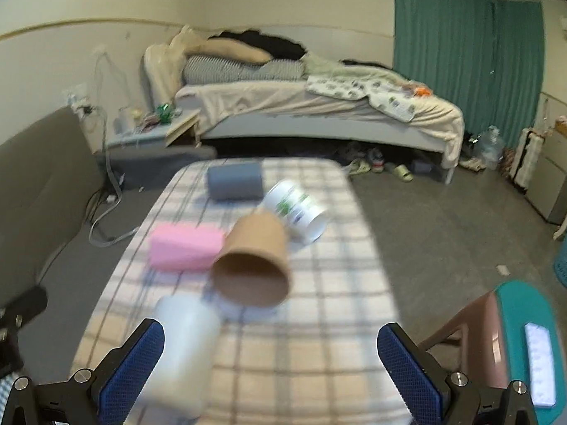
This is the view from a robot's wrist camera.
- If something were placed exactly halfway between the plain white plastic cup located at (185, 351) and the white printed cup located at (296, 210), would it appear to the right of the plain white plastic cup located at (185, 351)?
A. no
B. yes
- B.
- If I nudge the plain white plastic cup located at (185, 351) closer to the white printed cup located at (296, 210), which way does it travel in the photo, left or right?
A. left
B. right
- B.
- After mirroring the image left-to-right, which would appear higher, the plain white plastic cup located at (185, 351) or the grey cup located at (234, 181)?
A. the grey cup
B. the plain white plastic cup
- A.
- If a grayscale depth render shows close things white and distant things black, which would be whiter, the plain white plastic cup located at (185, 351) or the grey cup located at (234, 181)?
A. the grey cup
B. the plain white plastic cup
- B.
